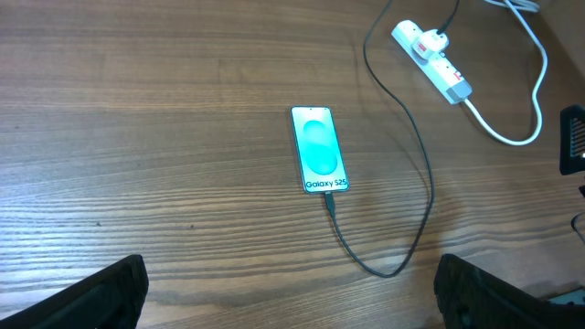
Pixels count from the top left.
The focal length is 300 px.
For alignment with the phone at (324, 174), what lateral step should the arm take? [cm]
right 4.6

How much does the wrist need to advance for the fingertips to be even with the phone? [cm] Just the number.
31.8

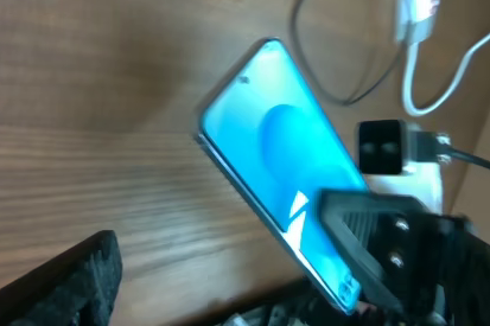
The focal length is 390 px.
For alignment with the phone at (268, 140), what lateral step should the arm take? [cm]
left 0.7

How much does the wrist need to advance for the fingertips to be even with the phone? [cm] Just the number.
8.6

